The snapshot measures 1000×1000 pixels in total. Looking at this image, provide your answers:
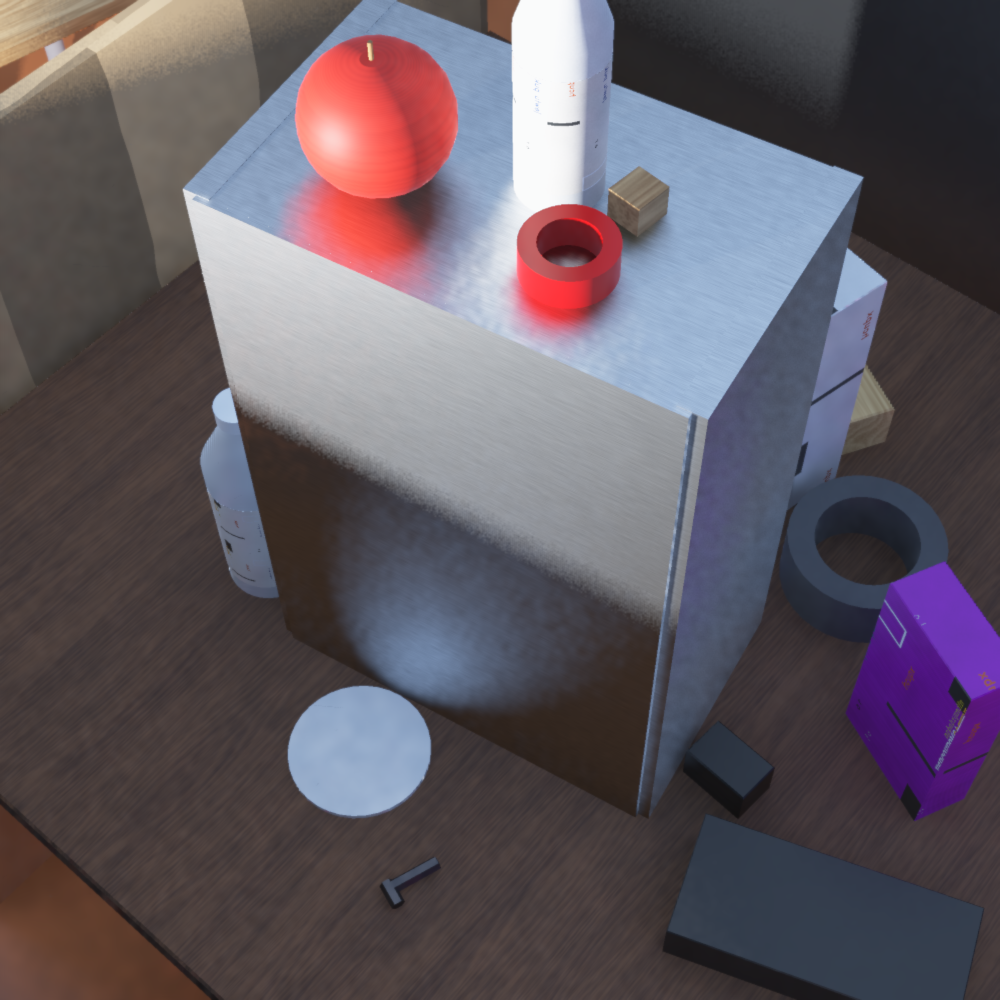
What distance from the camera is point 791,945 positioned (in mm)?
1038

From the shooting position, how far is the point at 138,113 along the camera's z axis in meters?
1.285

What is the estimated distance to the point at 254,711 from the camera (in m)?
1.178

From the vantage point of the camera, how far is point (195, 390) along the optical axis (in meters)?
1.342

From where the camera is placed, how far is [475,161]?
2.808ft

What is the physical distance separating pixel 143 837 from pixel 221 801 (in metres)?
0.057

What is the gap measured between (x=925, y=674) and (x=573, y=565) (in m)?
0.257

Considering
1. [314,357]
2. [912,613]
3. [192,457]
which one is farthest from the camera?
[192,457]

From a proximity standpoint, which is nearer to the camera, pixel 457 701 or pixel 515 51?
pixel 515 51

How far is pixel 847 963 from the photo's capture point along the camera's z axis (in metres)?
1.031

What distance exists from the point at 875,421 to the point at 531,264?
1.830 feet

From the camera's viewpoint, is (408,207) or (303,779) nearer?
(408,207)

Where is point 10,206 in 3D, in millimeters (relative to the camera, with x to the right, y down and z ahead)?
(-362, -217, 1231)

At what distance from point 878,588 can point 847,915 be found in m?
0.240

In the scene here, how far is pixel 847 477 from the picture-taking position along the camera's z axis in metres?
1.227

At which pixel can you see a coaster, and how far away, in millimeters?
(359,752), 1154 millimeters

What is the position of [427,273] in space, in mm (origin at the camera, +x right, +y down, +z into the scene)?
(-35, -111, 813)

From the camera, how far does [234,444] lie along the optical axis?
43.40 inches
